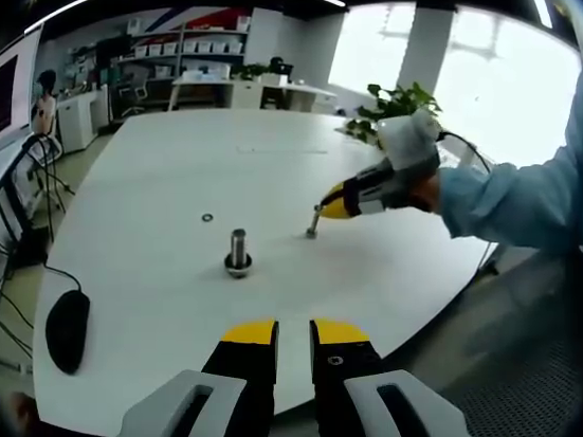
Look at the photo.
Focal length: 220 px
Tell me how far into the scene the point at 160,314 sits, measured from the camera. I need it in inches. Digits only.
8.5
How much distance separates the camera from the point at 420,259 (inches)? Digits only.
15.0
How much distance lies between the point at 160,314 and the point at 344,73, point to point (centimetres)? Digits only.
425.9
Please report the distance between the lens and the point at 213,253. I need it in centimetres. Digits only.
30.9
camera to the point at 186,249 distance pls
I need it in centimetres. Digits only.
30.5
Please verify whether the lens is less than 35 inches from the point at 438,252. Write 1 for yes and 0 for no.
1
